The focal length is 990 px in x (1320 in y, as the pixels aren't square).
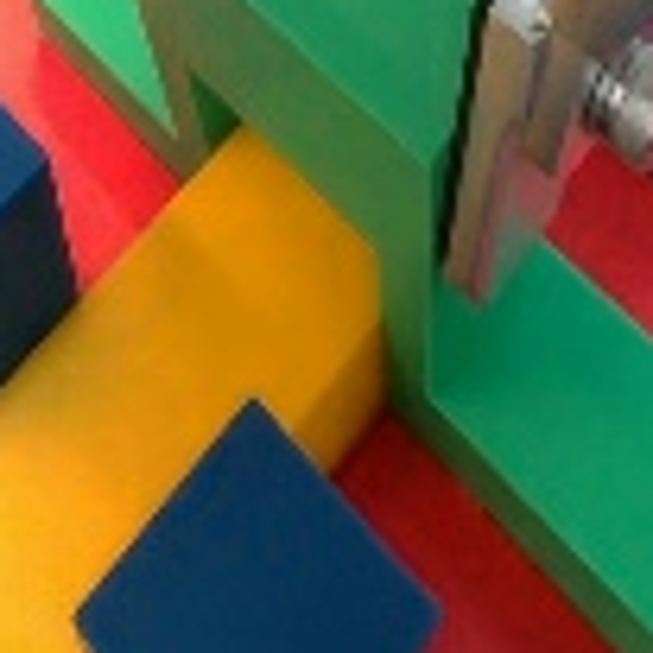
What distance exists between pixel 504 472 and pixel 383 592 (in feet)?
0.182

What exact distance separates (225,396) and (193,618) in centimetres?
4.4

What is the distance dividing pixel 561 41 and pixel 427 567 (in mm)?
86

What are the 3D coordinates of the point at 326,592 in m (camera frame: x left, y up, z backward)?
(0.000, -0.023, -0.114)

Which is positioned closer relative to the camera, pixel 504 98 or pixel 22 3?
pixel 504 98

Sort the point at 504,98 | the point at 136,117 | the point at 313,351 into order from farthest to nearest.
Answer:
the point at 136,117 → the point at 313,351 → the point at 504,98

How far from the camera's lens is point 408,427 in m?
0.182

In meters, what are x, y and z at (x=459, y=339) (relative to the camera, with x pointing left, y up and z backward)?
(-0.023, -0.001, -0.172)

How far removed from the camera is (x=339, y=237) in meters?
0.165

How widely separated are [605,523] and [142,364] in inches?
2.98

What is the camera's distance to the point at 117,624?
111 millimetres

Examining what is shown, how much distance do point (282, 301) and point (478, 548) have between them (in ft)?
0.160

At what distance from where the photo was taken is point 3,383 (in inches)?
6.16

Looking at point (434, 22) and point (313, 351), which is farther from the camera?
point (313, 351)

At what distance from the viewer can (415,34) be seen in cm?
12.7

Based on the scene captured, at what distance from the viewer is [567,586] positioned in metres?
0.169

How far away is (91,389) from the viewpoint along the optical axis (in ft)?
0.500

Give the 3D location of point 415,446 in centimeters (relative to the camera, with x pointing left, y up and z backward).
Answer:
(-1.6, -1.6, -18.2)

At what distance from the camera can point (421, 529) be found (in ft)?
0.578

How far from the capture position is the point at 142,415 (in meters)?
0.151

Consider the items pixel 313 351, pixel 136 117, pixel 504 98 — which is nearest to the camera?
pixel 504 98

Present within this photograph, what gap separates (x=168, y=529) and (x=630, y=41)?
66 millimetres

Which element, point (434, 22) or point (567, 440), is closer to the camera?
point (434, 22)
